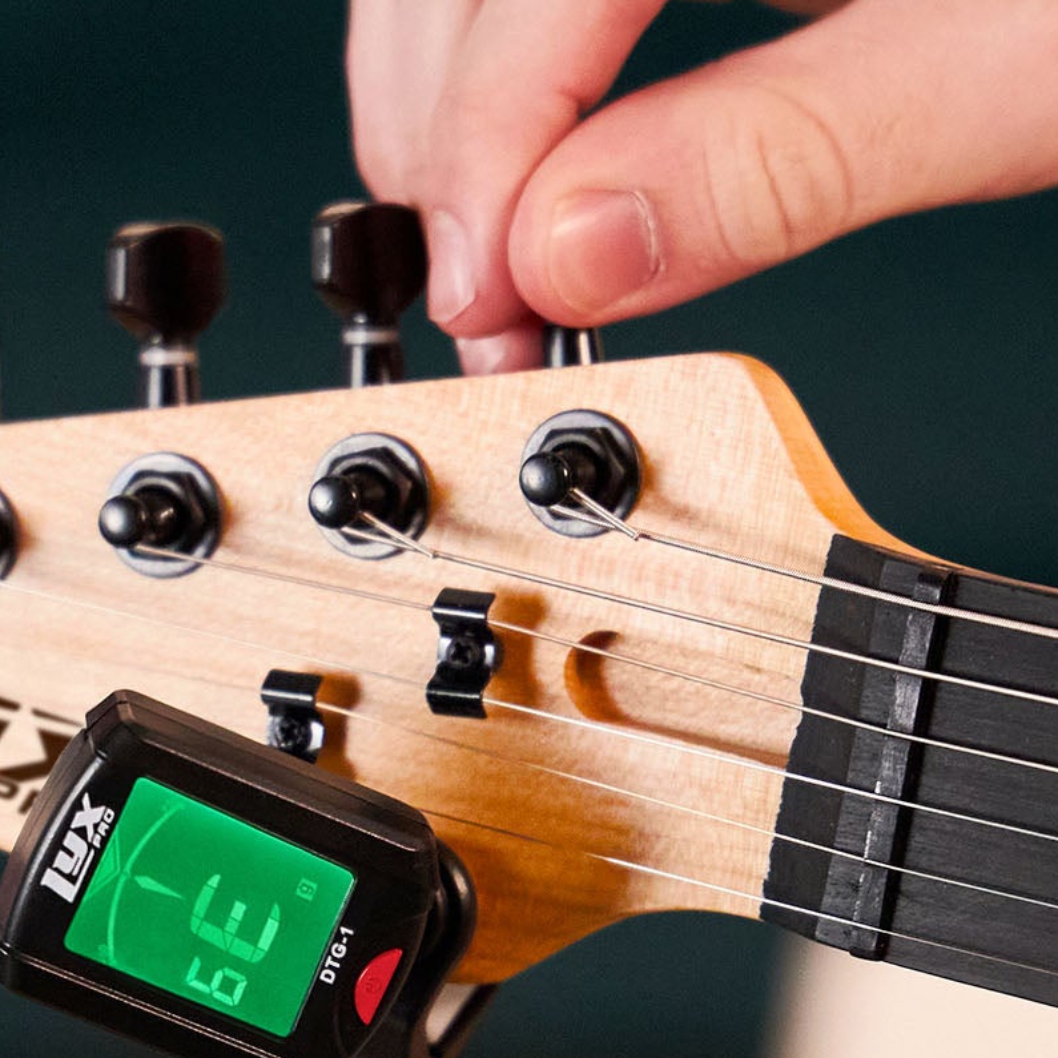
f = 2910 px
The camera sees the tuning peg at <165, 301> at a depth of 14.1in.
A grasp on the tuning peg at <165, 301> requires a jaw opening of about 0.6in.
